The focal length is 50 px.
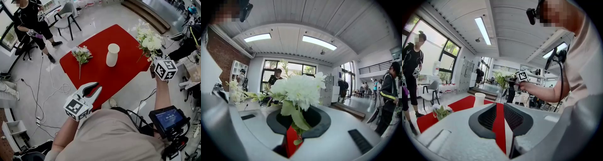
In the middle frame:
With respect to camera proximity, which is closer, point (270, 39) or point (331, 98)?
point (270, 39)

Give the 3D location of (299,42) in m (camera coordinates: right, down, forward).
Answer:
(-0.049, -1.524, 1.676)

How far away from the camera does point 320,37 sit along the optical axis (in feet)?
4.302

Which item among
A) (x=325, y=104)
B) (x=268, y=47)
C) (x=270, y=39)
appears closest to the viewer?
(x=270, y=39)

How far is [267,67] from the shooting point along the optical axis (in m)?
2.821

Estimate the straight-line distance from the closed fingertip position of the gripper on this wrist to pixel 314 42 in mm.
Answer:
1708

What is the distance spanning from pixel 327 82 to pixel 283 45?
294.5 cm

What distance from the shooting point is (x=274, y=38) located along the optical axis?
1.426 meters

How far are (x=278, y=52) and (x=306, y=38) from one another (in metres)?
2.080

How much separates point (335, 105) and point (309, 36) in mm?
3409

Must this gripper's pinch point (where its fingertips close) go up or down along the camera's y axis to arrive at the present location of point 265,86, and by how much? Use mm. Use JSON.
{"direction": "down", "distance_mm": 461}

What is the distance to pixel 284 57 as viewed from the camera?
8.856 ft

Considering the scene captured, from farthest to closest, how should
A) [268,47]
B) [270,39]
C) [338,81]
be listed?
1. [338,81]
2. [268,47]
3. [270,39]

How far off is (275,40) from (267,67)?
6.391ft

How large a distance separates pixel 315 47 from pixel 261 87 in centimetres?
392.1

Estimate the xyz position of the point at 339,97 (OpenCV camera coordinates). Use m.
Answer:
(2.562, 1.204, 2.460)

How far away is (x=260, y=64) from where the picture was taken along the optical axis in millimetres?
2470

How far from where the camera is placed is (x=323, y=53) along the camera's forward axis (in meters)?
1.657

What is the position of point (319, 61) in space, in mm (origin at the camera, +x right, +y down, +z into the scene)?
(1253, -1173, 2921)

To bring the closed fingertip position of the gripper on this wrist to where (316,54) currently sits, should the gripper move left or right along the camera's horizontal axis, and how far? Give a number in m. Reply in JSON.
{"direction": "right", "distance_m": 0.911}

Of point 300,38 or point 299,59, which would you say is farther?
point 299,59

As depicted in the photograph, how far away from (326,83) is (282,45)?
295.9cm

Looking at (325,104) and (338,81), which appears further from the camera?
(338,81)

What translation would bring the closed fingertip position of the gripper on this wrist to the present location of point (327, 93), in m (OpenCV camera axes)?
(1.554, 0.742, 2.303)

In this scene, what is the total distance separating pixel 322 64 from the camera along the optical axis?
3.055 metres

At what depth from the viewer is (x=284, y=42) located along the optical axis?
1.667m
